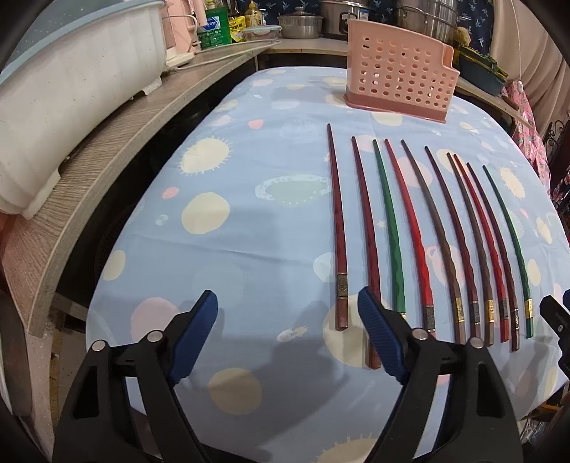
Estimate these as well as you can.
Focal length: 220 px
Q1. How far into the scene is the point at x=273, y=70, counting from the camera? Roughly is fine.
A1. 44 cm

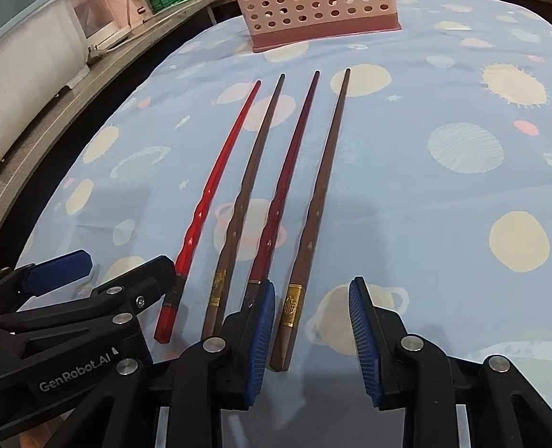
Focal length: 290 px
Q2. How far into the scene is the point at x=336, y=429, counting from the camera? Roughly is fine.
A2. 10 cm

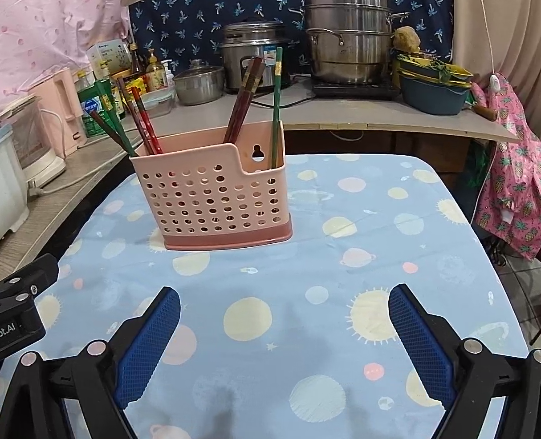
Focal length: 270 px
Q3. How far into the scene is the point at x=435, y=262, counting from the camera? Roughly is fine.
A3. 30 cm

